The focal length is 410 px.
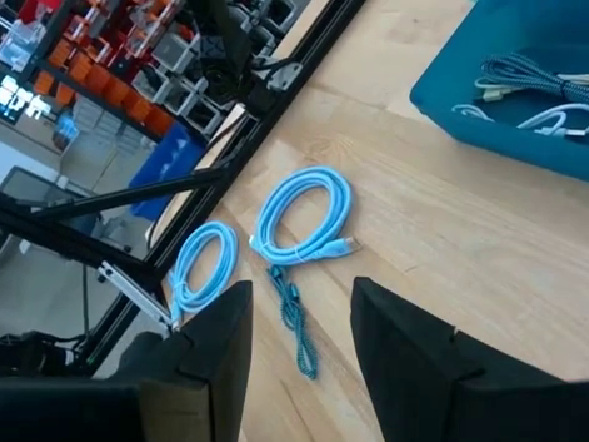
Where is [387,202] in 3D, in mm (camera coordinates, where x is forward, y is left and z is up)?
(439, -96, 20)

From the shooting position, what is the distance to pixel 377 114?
1.692 ft

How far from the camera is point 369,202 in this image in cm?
45.5

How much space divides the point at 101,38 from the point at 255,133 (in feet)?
6.554

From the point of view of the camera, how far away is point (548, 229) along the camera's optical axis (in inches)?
12.59

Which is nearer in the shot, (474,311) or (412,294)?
(474,311)

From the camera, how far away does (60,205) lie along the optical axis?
22.92 inches

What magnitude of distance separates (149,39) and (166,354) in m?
2.351

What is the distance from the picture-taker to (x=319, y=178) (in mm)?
512

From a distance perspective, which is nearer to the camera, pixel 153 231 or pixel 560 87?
pixel 560 87

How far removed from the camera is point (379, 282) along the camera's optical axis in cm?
39.9

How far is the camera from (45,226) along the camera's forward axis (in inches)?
22.91

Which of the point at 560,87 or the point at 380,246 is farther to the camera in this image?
the point at 380,246

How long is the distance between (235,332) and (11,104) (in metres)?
5.406

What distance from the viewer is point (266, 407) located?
419 mm

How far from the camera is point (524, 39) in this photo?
391 millimetres

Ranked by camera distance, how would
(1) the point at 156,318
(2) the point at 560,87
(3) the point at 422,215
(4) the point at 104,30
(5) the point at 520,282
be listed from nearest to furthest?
(5) the point at 520,282
(2) the point at 560,87
(3) the point at 422,215
(1) the point at 156,318
(4) the point at 104,30

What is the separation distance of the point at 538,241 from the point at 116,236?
3430 mm

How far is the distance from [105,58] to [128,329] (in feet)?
6.722

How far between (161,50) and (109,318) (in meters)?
1.726

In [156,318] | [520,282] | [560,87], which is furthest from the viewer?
[156,318]

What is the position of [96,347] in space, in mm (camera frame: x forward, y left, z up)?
(728, 370, -237)

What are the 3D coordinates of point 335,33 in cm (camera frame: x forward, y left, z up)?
(66.6, -6.5, 30.3)
